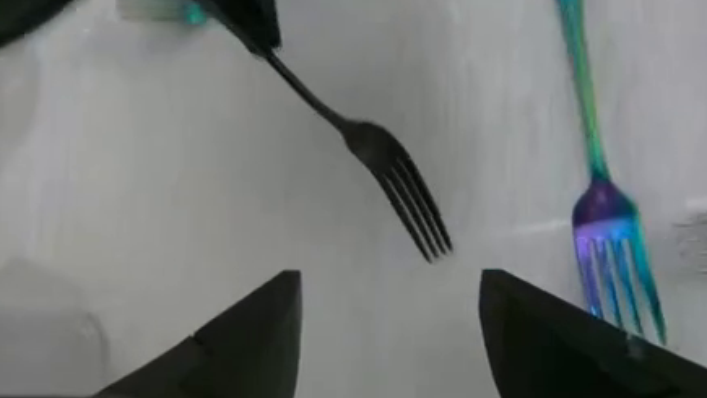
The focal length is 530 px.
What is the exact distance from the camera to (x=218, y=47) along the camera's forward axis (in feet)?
0.980

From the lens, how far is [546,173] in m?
0.225

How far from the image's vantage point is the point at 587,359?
6.9cm

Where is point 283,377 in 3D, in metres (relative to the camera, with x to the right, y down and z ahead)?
(-0.011, 0.029, 0.085)

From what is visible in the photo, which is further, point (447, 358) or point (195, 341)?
point (447, 358)

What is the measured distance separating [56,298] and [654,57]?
0.325 meters

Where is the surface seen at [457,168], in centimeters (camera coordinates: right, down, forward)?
(4.7, -1.4, 23.8)

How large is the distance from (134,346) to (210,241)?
68mm

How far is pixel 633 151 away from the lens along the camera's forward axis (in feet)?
0.710

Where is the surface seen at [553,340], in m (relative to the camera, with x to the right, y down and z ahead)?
(0.029, 0.021, 0.077)

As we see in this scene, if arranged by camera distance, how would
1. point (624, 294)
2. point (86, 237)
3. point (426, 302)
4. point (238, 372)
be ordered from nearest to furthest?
1. point (238, 372)
2. point (624, 294)
3. point (426, 302)
4. point (86, 237)

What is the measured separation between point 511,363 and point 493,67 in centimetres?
18.0

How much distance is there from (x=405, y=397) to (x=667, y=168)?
0.141 metres

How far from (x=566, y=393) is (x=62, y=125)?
1.100 ft

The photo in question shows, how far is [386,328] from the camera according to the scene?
230mm

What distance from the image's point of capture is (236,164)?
10.83 inches

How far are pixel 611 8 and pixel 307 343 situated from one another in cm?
20.2

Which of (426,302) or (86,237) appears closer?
(426,302)

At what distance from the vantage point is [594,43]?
232 millimetres

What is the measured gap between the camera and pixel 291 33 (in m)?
0.285

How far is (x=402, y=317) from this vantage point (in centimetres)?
22.9

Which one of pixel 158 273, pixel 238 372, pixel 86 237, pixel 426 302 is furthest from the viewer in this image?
pixel 86 237

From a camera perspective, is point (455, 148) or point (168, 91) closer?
point (455, 148)
